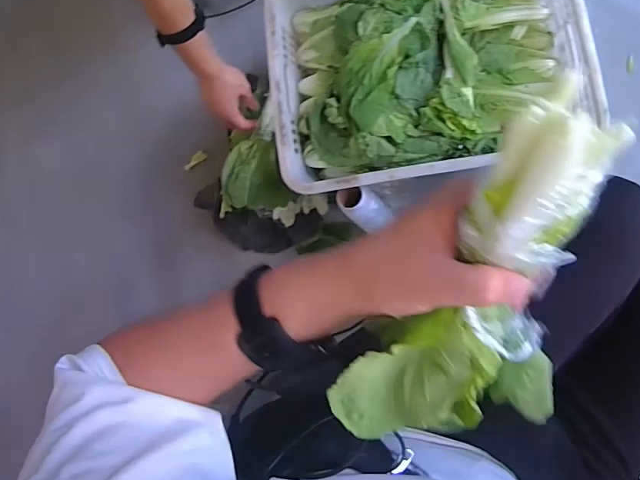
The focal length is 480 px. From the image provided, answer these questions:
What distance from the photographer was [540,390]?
289 millimetres

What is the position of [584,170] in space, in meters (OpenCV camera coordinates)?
(0.124, -0.030, 0.198)

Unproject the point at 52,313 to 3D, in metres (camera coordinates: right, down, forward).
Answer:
(-0.822, 0.255, 1.279)

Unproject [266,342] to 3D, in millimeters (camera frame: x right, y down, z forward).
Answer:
(-37, 69, 313)

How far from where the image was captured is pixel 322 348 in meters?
0.334

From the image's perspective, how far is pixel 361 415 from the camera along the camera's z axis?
0.312 m

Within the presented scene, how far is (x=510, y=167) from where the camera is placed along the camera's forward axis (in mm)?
210

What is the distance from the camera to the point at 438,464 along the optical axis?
15.54 inches

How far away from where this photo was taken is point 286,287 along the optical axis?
0.302 m

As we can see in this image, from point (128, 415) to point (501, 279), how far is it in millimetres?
253

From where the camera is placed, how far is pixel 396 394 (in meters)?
0.313

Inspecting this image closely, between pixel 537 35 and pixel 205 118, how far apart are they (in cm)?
75.9

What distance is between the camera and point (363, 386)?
0.308 m

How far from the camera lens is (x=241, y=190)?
79.8cm

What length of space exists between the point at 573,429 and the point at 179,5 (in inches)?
27.72
